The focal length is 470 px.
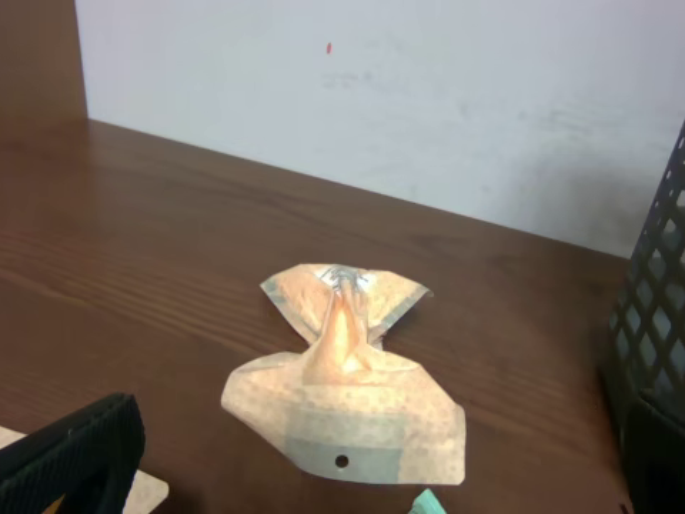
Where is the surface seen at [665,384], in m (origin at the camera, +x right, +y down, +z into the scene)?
(0.191, 0.076, 0.264)

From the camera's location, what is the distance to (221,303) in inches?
15.09

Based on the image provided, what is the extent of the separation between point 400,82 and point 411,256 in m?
0.216

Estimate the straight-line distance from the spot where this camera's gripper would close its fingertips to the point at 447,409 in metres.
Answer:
0.199

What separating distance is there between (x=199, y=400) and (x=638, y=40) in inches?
21.18

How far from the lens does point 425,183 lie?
1.972ft

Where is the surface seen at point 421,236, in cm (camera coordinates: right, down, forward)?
(9.2, -2.4, 53.6)

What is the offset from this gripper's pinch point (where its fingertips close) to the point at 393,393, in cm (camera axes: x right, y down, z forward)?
(2.7, 4.6, 17.6)

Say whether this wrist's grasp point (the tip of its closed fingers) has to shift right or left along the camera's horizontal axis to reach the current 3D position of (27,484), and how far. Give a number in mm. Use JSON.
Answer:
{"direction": "left", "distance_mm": 45}

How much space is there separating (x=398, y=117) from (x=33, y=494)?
22.04 inches

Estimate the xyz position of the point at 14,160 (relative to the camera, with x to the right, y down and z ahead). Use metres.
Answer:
(-0.376, -0.111, 0.543)

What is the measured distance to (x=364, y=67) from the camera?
0.556 m

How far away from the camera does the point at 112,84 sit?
2.165 feet

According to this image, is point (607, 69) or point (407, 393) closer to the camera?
point (407, 393)

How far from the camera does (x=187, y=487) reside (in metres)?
0.250

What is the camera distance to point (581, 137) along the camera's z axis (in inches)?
20.64

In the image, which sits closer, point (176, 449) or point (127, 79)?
point (176, 449)

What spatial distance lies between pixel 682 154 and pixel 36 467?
361mm

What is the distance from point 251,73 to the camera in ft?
1.960

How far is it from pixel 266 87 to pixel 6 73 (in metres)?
0.299

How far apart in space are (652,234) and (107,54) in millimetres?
680

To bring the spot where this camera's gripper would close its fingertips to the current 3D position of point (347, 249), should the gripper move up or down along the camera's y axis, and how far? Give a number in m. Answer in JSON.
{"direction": "up", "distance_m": 0.042}

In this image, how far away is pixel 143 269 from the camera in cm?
40.7

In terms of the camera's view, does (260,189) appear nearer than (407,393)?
No

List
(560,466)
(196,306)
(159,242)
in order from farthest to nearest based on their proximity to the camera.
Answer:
(159,242)
(196,306)
(560,466)

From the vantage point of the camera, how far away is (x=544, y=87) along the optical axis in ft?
1.677

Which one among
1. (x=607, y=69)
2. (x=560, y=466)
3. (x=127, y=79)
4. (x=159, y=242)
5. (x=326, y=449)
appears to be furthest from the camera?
(x=127, y=79)
